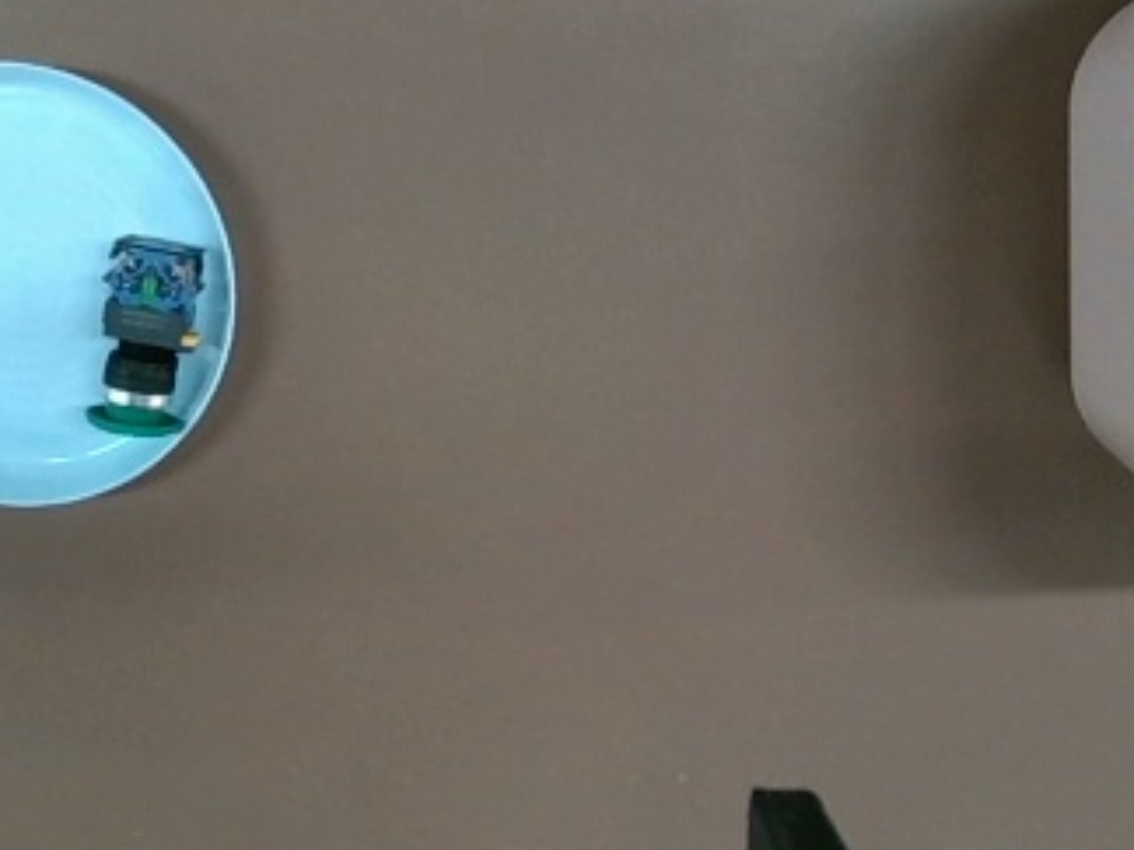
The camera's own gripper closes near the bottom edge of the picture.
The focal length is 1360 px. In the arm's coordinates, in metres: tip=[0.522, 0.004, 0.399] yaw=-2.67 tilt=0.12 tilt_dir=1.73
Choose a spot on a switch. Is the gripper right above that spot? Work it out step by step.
Switch: at (152, 330)
Spot straight below the gripper: (452, 261)
Error right in the picture ≈ -0.119 m
Error up in the picture ≈ -0.020 m
Picture right, in the arm's axes = (cos(yaw), sin(yaw)) = (cos(-2.67), sin(-2.67)) = (-0.891, -0.454)
Picture up, in the arm's axes = (-sin(yaw), cos(yaw)) = (0.454, -0.891)
Move = error right · picture right + error up · picture up = -0.119 · (-0.891, -0.454) + (-0.020) · (0.454, -0.891) = (0.097, 0.072) m
New position = tip + move = (0.522, 0.004) + (0.097, 0.072) = (0.619, 0.076) m
Distance to move = √(0.097² + 0.072²) = 0.121 m
Lined up (within 0.02 m)? 0.121 ≥ 0.02, so no
